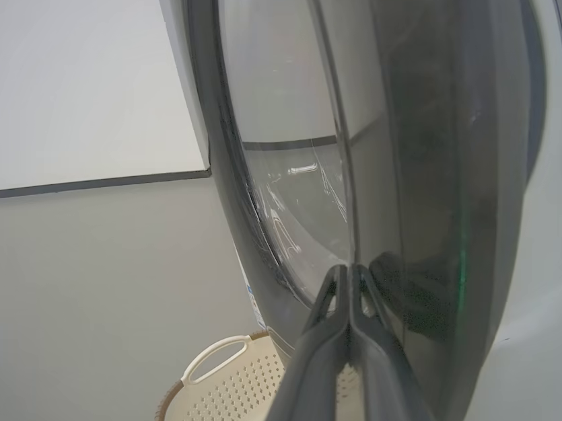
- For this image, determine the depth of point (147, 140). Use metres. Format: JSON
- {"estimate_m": 1.53}
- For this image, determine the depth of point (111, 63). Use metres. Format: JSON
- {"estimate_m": 1.37}
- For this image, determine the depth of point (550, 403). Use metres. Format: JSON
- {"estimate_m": 0.20}
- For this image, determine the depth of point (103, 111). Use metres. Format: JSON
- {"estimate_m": 1.47}
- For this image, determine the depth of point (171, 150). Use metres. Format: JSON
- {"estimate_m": 1.52}
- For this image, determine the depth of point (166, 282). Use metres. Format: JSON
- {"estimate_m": 0.91}
